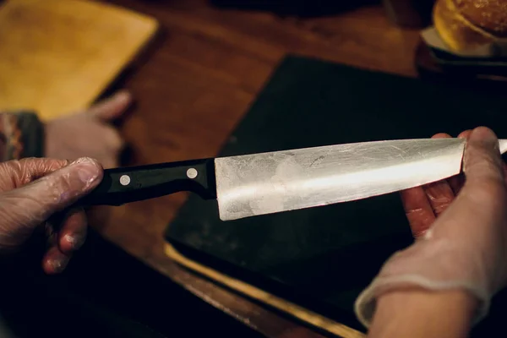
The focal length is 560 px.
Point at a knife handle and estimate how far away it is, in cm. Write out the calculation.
Location: (154, 182)
Edge pixels: (78, 203), (213, 172)
Apparent size = √((213 − 78)² + (203 − 172)²) = 139 px
True size ≈ 9.5 cm
Distance = focal length × true size / apparent size = 560 × 9.5 / 139 = 38.3 cm
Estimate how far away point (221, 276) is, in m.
0.454
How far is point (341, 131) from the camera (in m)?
0.473
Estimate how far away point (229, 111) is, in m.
0.540
